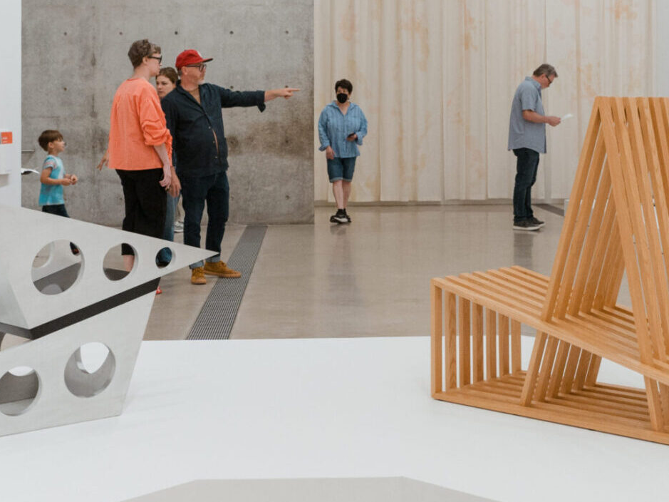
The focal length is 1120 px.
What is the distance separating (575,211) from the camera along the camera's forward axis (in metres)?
3.07

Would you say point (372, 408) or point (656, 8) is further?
point (656, 8)

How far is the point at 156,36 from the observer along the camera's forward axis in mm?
11061

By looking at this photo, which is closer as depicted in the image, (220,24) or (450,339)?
(450,339)

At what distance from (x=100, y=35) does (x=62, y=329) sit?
335 inches

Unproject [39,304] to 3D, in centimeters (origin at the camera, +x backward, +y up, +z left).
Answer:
(-301, -14, 78)

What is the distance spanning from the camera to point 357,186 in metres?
14.7

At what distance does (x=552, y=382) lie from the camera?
10.6 feet

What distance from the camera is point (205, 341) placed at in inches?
173

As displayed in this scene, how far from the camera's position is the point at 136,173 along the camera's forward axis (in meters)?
6.65

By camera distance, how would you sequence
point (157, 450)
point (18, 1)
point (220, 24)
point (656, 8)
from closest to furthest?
1. point (157, 450)
2. point (18, 1)
3. point (220, 24)
4. point (656, 8)

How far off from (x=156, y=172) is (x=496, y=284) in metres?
3.58

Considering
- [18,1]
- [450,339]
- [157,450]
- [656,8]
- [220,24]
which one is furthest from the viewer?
[656,8]

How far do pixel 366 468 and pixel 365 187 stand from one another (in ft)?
39.8

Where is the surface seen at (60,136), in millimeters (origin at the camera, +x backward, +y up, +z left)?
(-7826, 791, 1890)

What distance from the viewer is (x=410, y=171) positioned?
14.7 m

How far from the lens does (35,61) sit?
1112cm

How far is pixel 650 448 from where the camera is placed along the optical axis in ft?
9.11

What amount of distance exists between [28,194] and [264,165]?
97.3 inches

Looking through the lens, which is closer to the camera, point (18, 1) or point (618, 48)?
point (18, 1)

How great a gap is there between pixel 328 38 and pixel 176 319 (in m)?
9.13

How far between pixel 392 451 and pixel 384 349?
1309 millimetres

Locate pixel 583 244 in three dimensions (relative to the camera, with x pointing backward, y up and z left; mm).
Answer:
(-3142, 17, -708)
